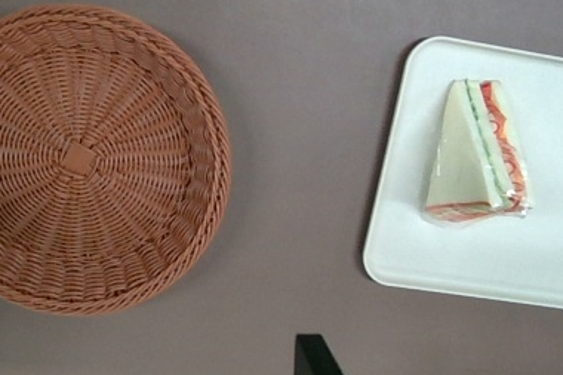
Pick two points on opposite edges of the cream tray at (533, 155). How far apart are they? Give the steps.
True size ≈ 26.8 cm
Endpoints: (514, 301), (547, 56)
Apparent size = √((547 - 514)² + (301 - 56)²) = 247 px
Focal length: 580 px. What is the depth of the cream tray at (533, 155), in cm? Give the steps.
Depth = focal length · true size / apparent size = 580 · 26.8 / 247 = 62.9 cm
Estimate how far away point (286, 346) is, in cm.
63.7
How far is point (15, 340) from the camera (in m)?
0.623
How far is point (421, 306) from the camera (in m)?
0.635
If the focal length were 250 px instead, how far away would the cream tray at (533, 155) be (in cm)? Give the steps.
Depth = focal length · true size / apparent size = 250 · 26.8 / 247 = 27.1 cm
